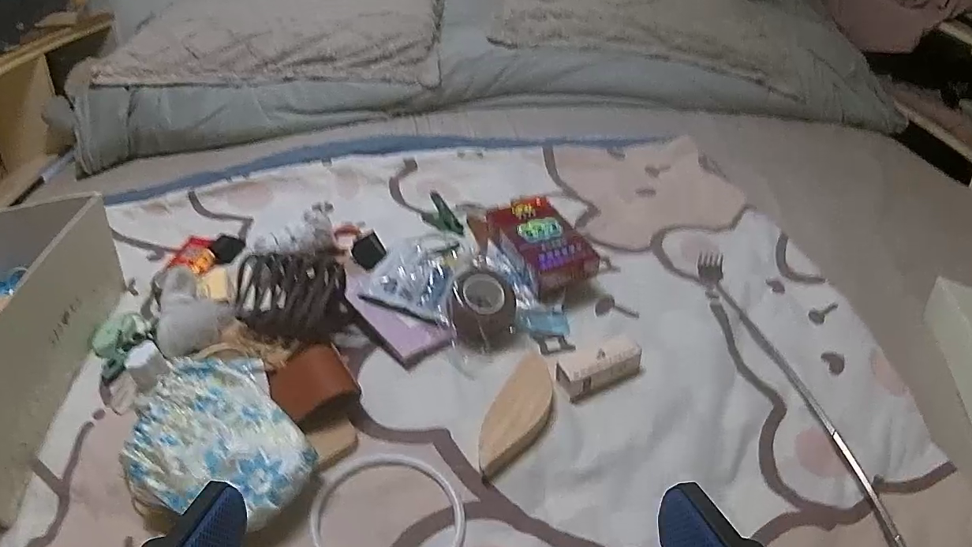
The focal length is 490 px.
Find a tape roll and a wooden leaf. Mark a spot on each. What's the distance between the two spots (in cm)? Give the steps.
Tape roll: at (484, 304), depth ≈ 32.5 cm
Wooden leaf: at (519, 410), depth ≈ 27.6 cm
Offset in the image plane ≈ 6.7 cm
Depth offset = 32.5 - 27.6 = 4.9 cm
Straight-line distance = √(offset in the image plane² + depth offset²) = √(6.7² + 4.9²) = 8.3 cm
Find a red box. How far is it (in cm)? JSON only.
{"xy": [540, 243], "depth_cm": 35.9}
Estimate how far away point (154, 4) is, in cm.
85.7
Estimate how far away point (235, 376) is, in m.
0.26
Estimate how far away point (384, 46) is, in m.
0.73
